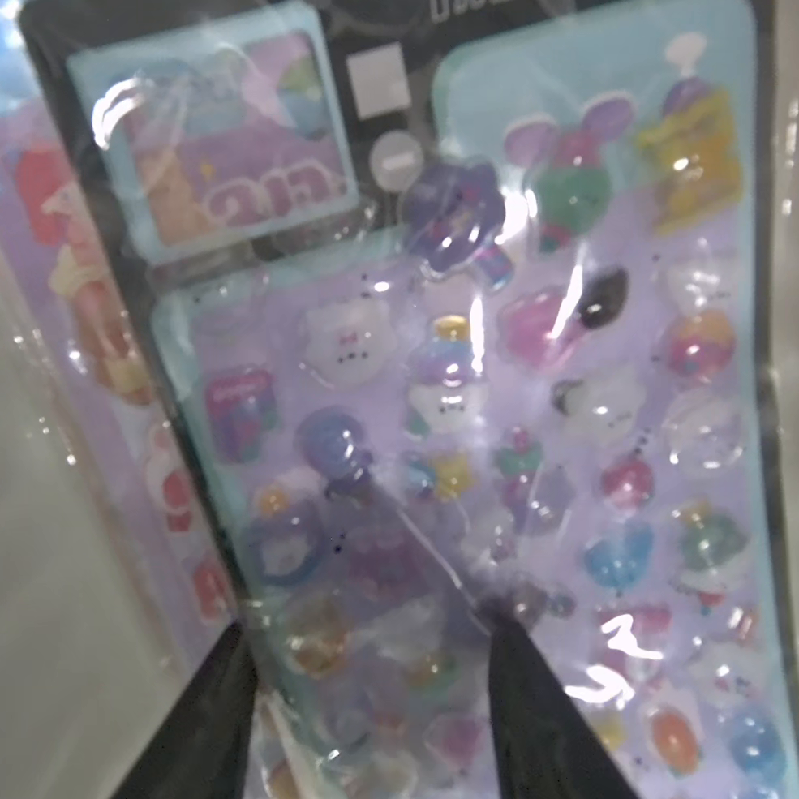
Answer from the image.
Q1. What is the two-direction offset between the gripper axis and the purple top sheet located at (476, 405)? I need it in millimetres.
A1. right by 16 and up by 42

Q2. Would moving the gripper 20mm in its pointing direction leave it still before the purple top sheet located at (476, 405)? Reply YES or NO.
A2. NO

